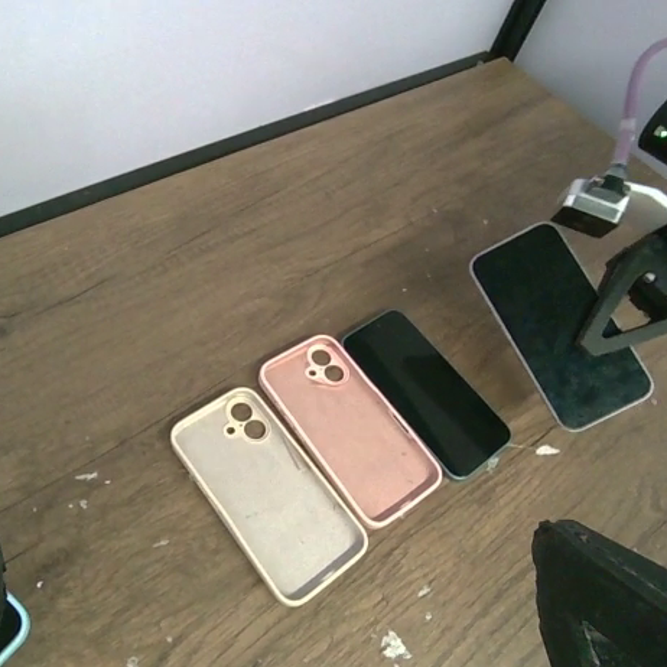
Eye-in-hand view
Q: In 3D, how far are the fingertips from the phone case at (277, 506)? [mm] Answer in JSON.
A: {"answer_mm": 313}
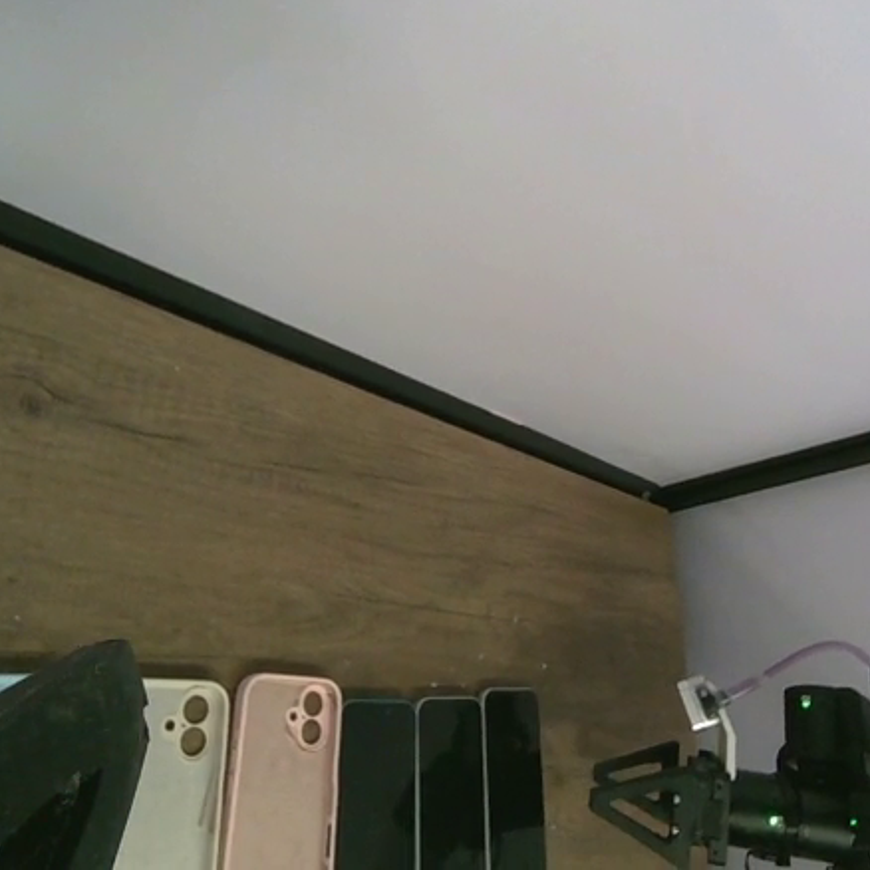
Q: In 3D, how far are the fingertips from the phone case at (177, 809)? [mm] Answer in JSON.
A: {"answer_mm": 434}
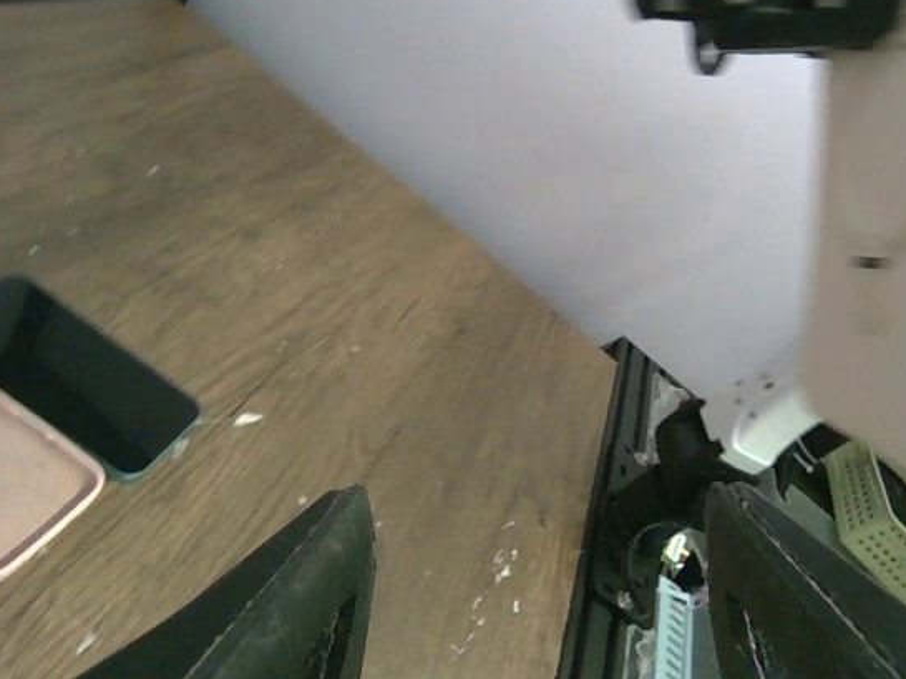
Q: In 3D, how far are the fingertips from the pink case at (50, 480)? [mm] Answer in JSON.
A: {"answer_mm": 372}
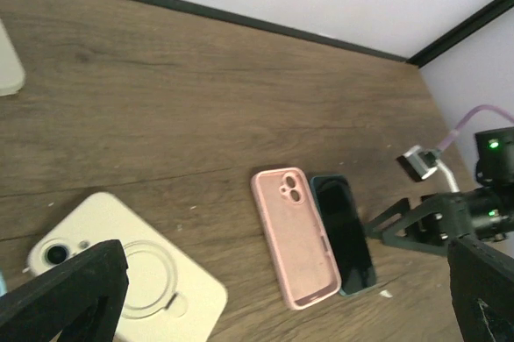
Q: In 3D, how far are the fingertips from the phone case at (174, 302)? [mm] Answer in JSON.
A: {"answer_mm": 231}
